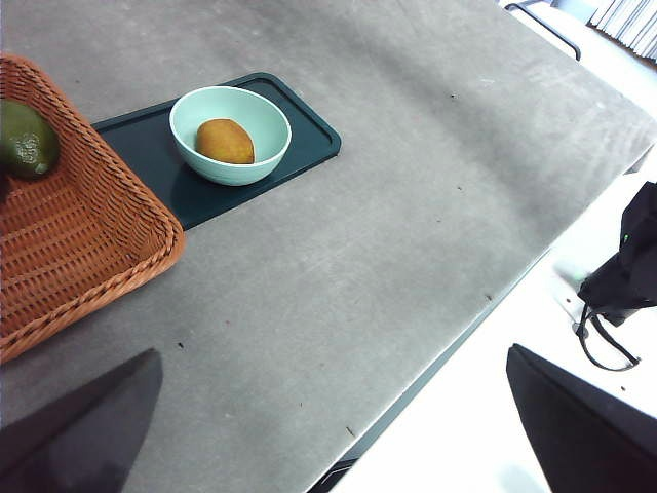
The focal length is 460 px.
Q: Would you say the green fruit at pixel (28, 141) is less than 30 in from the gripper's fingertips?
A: yes
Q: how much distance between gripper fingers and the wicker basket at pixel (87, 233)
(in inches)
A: 14.8 in
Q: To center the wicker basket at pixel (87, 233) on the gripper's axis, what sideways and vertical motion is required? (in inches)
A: left by 8.8 in, down by 2.6 in
